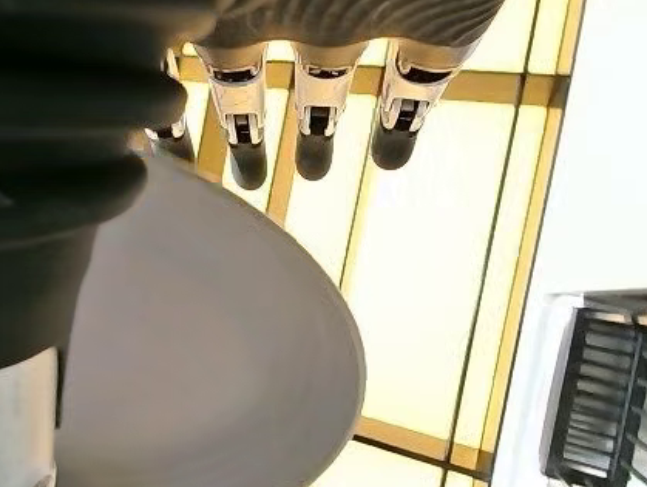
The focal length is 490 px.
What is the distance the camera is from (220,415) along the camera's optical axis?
0.668 ft

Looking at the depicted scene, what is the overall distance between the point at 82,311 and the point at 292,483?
0.112 metres

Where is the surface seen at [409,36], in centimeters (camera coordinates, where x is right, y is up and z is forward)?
(1.7, 4.1, 10.9)

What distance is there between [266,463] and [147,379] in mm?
64

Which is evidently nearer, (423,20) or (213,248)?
(423,20)

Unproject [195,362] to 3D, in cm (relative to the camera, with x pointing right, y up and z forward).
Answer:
(-5.1, -4.8, 18.7)

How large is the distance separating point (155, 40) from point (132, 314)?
0.131 meters

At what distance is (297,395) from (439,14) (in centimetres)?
14.2

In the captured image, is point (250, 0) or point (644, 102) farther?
point (644, 102)

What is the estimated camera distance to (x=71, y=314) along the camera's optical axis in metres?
0.074

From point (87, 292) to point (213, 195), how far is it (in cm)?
6.3

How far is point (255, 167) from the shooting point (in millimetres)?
193

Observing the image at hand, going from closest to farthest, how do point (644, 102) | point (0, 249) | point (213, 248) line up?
point (0, 249) → point (213, 248) → point (644, 102)

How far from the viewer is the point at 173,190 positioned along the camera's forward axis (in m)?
0.141

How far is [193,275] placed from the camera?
0.167 metres

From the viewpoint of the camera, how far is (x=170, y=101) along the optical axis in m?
0.068

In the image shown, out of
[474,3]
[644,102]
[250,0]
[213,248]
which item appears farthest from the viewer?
[644,102]

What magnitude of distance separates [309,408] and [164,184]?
0.108 meters

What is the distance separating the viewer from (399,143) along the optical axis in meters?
0.182

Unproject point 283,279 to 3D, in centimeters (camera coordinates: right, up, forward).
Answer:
(-1.4, -1.2, 16.6)

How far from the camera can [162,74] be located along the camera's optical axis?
6.6cm

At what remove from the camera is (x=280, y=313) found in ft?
0.578

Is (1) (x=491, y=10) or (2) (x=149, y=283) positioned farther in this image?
(2) (x=149, y=283)
